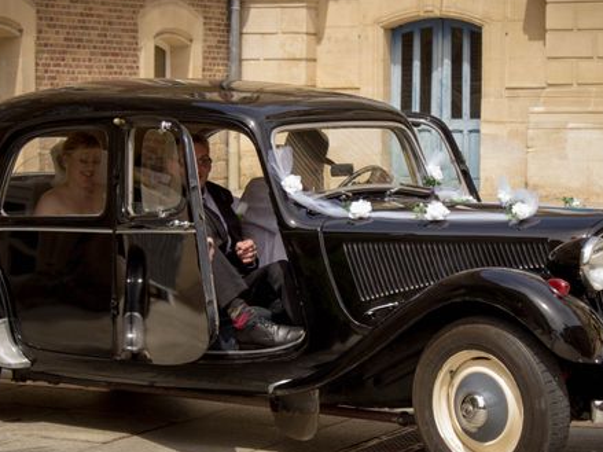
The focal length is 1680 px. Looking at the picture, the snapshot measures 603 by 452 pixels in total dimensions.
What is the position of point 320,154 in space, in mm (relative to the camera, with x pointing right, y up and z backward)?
(92, 340, -8026)

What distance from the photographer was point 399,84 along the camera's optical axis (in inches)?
942

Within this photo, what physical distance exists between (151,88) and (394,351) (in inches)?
79.4

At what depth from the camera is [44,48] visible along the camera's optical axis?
67.3 feet

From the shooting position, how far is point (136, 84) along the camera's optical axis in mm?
8511

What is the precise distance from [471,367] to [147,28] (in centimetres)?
1595

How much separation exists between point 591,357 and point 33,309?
3009mm

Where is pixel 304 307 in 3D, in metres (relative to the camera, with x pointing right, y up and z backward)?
(0.01, -0.36, -7.54)

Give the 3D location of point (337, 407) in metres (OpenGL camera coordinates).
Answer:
(0.16, -0.81, -7.47)

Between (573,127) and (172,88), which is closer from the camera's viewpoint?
(172,88)

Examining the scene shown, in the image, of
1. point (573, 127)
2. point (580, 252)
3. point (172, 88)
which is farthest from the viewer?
point (573, 127)

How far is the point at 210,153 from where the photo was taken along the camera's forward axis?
328 inches

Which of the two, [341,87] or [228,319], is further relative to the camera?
[341,87]

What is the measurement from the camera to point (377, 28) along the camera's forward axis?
77.6ft

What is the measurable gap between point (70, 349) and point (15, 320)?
38 centimetres

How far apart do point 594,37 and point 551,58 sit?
631 mm

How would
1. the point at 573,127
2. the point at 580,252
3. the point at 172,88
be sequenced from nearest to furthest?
1. the point at 580,252
2. the point at 172,88
3. the point at 573,127

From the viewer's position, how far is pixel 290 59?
940 inches

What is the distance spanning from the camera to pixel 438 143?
358 inches

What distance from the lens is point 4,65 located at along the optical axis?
66.7ft

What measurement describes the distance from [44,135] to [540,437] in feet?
10.7

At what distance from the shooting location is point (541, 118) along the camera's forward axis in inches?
874
